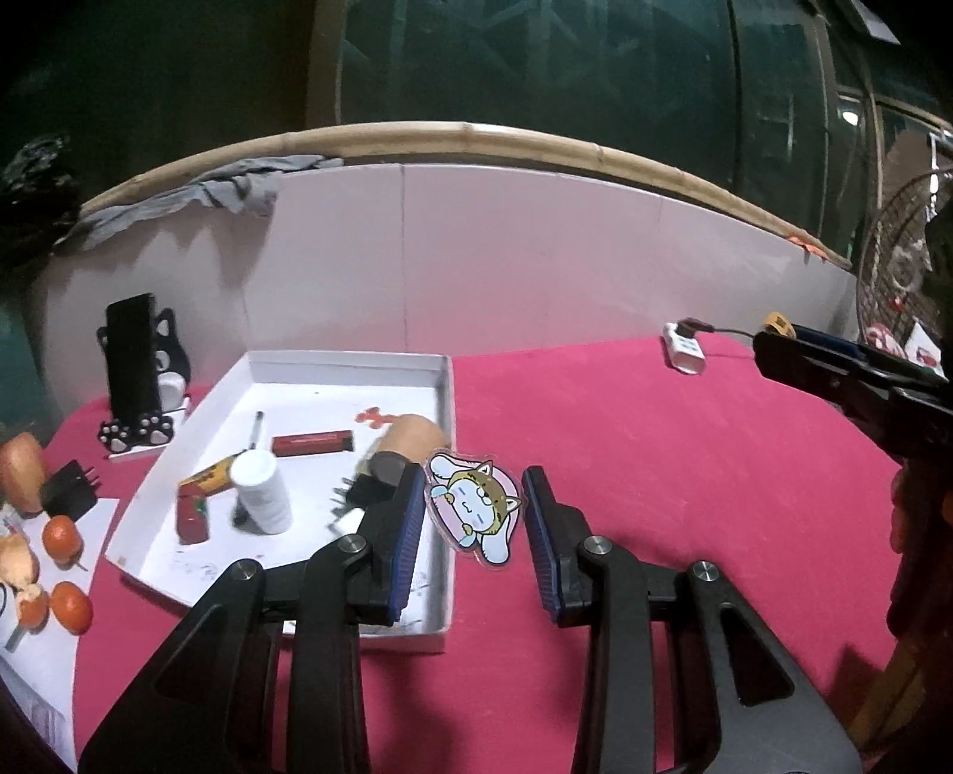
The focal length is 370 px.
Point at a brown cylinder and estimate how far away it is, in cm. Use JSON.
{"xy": [411, 436], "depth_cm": 27.2}
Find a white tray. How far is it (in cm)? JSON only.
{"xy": [302, 390], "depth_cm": 39.5}
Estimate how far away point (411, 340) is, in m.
0.456
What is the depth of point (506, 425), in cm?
36.7
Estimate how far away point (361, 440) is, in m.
0.334
